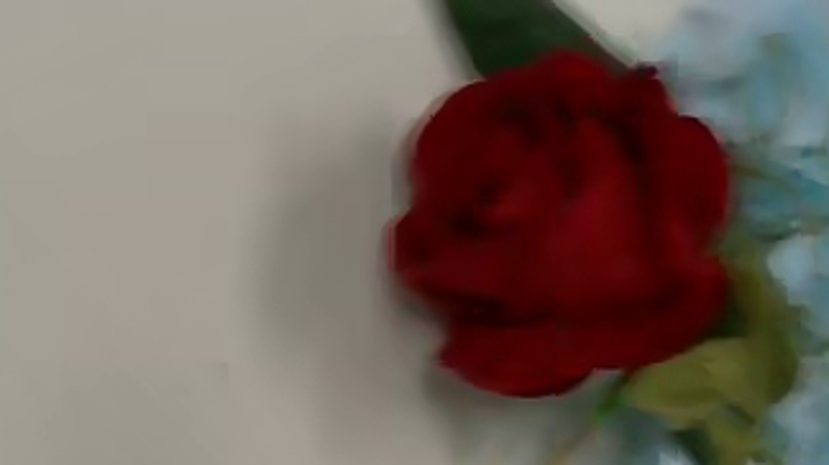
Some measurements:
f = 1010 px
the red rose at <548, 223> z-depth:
0.214 m.
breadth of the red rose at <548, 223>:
0.079 m.
